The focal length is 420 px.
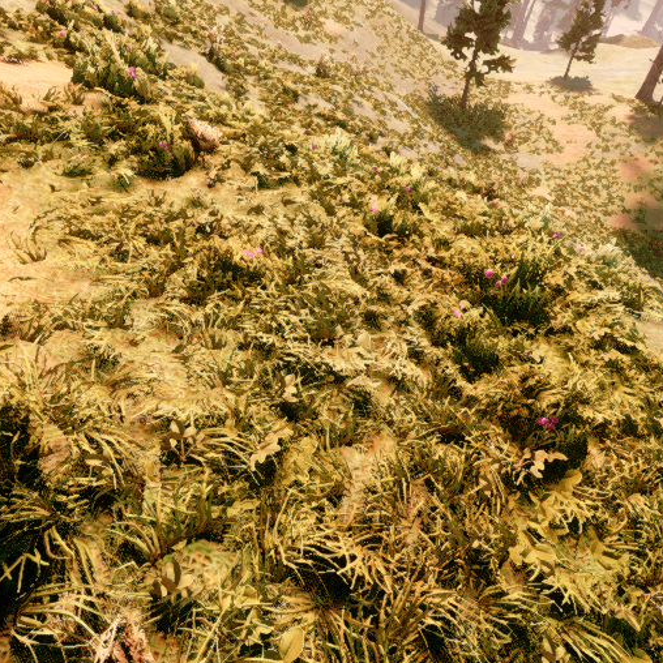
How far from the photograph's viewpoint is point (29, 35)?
5.85m

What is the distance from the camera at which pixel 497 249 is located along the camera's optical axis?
366 centimetres

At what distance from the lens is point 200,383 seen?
1.95 meters

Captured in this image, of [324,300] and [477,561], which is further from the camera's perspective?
[324,300]

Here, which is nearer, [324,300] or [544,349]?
[324,300]

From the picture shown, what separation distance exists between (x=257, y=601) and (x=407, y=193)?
3.54 m

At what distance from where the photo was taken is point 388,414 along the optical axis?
2.14 meters

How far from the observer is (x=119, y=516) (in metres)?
1.46

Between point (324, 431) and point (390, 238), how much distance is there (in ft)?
6.43

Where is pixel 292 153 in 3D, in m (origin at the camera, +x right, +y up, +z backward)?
(-0.39, 1.84, -4.23)

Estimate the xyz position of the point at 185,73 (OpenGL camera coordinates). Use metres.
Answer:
(-3.21, 5.71, -9.06)

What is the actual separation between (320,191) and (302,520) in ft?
9.15

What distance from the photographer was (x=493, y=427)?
7.18 ft

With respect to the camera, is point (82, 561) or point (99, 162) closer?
point (82, 561)

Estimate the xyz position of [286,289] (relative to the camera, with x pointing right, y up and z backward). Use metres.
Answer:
(-0.26, 0.25, -2.44)

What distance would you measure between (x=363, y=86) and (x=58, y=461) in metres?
19.7

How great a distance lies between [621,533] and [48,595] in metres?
2.30

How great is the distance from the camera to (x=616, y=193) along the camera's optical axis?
22749 mm

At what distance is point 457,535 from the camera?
1.73 m

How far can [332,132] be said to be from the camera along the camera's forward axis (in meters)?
11.7

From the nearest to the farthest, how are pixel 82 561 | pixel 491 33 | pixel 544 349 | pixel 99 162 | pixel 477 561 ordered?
pixel 82 561 < pixel 477 561 < pixel 544 349 < pixel 99 162 < pixel 491 33

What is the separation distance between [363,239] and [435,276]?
63 centimetres

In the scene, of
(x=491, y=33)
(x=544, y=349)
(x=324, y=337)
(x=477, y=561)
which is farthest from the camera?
(x=491, y=33)
